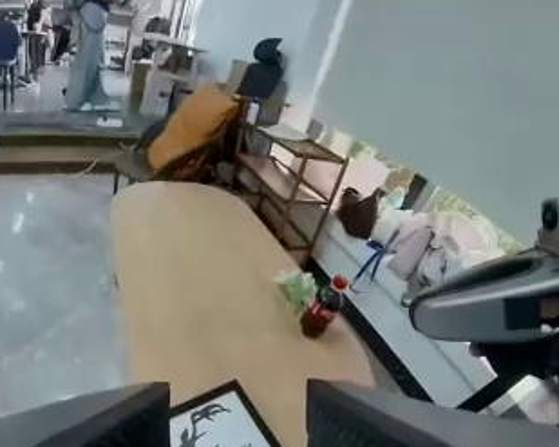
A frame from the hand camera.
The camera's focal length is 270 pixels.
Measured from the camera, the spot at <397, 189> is 1.353 m away.
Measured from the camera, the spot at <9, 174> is 1.399 m away.
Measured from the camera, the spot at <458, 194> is 1.150 m away.
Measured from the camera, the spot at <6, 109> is 1.712 m away.
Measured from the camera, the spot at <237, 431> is 0.368 m away.
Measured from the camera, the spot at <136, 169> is 1.155 m away.
